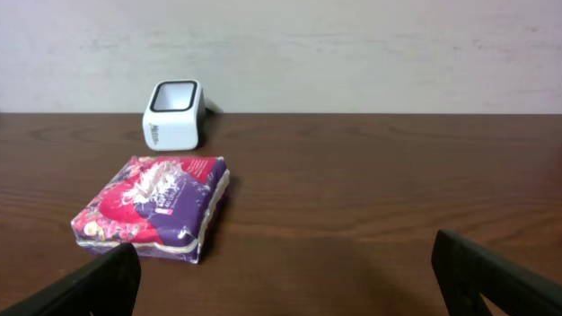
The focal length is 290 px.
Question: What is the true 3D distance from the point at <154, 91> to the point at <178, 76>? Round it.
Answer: Approx. 4 inches

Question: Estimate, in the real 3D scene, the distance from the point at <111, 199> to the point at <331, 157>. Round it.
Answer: Approx. 12 inches

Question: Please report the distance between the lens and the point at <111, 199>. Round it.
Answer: Approx. 12 inches

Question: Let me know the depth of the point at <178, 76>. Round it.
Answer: Approx. 23 inches

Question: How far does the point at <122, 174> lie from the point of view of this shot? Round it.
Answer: Approx. 13 inches

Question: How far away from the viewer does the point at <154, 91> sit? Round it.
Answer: Approx. 20 inches

